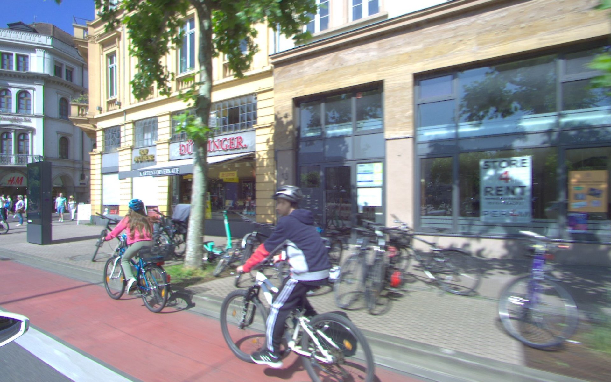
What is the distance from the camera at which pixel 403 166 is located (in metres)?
8.38

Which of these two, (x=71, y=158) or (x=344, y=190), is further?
(x=71, y=158)

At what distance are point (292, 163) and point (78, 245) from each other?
275 inches

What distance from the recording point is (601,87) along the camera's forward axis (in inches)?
117

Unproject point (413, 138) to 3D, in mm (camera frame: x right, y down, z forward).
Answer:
(2869, -1500, 8337)

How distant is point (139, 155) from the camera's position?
49.7 feet

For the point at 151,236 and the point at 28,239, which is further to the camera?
the point at 28,239

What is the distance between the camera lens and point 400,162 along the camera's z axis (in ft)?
27.6

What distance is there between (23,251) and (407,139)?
10.9 meters

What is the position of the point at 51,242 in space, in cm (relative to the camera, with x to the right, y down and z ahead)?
(-821, 141, 1007)

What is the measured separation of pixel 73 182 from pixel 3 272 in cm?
3301

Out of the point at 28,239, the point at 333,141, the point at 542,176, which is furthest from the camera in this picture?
the point at 542,176

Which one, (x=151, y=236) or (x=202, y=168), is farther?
(x=202, y=168)

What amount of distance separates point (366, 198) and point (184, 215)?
5.03m

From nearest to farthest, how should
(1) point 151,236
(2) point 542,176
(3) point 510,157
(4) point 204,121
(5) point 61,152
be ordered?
(1) point 151,236 < (4) point 204,121 < (3) point 510,157 < (2) point 542,176 < (5) point 61,152

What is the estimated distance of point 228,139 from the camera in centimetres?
1207

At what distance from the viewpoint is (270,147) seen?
429 inches

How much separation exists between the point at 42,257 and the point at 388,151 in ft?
30.2

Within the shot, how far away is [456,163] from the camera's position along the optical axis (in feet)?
26.0

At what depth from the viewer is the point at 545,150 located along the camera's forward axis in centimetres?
703

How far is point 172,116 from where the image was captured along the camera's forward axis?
566cm

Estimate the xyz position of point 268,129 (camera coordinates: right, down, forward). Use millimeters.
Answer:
(-1320, -2287, 10947)

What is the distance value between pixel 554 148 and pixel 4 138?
41678mm
